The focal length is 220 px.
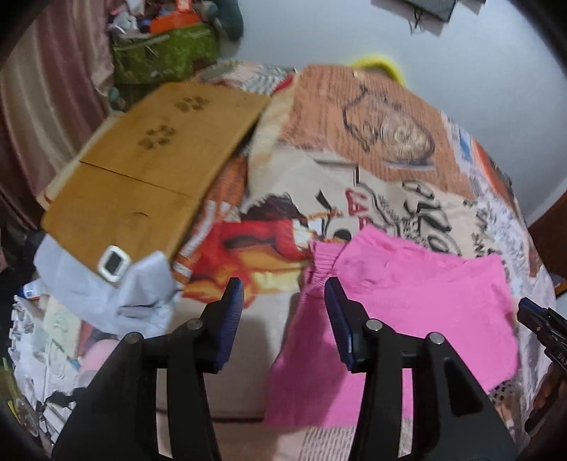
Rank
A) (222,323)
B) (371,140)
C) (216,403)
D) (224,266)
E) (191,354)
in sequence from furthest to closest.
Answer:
(371,140) → (224,266) → (216,403) → (222,323) → (191,354)

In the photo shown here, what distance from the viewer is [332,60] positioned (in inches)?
38.16

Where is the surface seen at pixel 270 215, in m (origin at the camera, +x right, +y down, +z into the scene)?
(-0.016, -0.015, 0.248)

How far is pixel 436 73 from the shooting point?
78.2cm

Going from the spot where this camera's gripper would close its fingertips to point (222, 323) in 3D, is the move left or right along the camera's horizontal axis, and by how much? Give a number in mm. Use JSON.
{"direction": "left", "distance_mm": 25}

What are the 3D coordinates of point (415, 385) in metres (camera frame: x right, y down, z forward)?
(0.049, 0.059, 0.055)

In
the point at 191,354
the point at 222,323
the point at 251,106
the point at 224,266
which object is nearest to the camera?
the point at 191,354

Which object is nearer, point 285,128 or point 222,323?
point 222,323

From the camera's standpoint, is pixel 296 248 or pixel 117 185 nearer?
pixel 296 248

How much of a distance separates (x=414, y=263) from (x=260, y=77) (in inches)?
27.42

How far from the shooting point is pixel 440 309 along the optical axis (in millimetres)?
145

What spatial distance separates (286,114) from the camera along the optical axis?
1.254 ft

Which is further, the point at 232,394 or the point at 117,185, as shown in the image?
the point at 117,185

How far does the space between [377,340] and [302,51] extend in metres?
1.40

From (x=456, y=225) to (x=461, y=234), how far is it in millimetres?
17

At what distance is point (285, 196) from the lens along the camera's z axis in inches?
10.34

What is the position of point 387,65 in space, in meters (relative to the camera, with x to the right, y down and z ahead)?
(0.579, -0.922, 0.870)

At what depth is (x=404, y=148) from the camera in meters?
0.39

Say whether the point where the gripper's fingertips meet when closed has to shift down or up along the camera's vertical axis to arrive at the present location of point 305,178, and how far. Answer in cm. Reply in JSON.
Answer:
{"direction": "up", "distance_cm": 10.3}

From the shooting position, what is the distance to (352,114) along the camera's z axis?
1.310 feet

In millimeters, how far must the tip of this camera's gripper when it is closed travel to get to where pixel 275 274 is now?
45

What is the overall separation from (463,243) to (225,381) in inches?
13.04

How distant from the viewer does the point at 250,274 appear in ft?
0.57

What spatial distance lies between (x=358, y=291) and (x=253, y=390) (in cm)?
11.1

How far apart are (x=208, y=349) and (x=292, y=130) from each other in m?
0.33

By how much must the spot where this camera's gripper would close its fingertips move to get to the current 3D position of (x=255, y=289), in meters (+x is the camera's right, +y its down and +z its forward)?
(-0.023, 0.013, 0.036)

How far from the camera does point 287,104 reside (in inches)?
16.02
